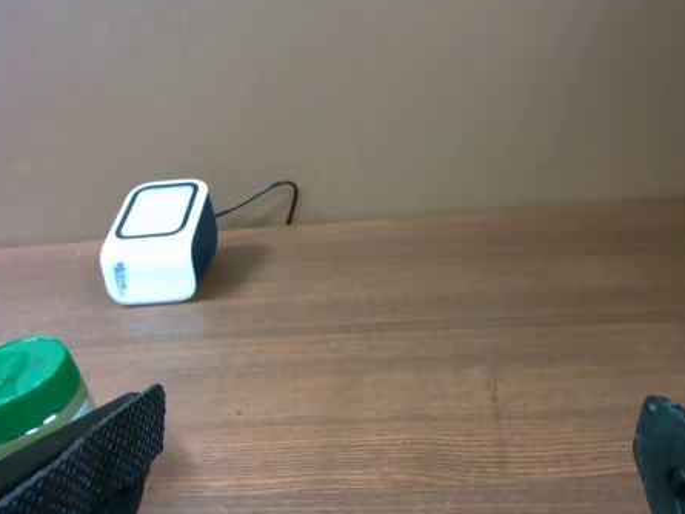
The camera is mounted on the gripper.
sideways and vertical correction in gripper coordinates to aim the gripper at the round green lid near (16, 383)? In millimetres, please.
You'd move 206 mm left and 113 mm down.
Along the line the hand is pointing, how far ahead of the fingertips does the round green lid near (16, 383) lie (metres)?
About 0.136 m along the axis.
